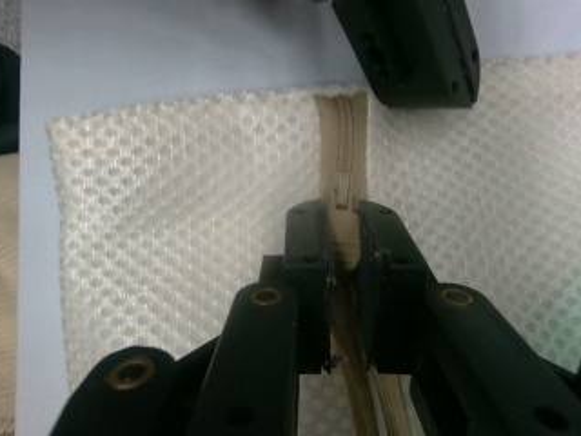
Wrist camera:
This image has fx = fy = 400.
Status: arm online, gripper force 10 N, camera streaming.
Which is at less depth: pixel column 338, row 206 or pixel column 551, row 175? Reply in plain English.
pixel column 338, row 206
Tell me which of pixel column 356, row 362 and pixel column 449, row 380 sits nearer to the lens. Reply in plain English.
Pixel column 449, row 380, it seems.
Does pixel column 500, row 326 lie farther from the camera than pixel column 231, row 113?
no
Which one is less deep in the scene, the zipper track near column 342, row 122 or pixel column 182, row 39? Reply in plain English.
I'd say the zipper track near column 342, row 122.
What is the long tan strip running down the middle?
It is a zipper.
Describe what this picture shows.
A black robotic gripper is at a tan zipper set in white mesh fabric, with another black part visible near the top.
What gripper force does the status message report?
The gripper force is 10 N.
